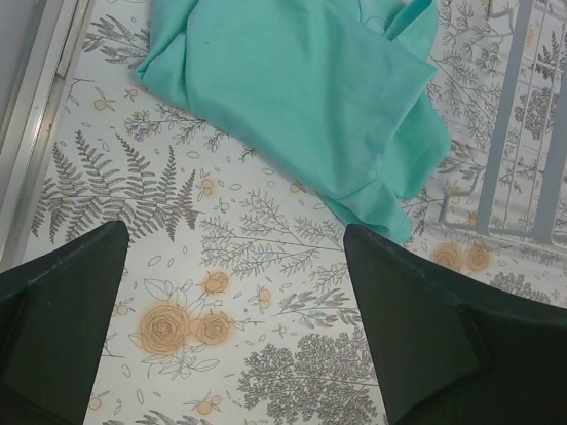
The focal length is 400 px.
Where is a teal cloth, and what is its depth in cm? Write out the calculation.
Pixel: (279, 44)
Opposite edges: (153, 9), (445, 131)
Size in pixels = √((445 − 153)² + (131 − 9)²) = 316 px
Physical size ≈ 25.6 cm
Depth = focal length × physical size / size in pixels = 400 × 25.6 / 316 = 32.4 cm
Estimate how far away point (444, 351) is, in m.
0.079
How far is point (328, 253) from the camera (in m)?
0.368
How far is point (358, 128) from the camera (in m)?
0.328
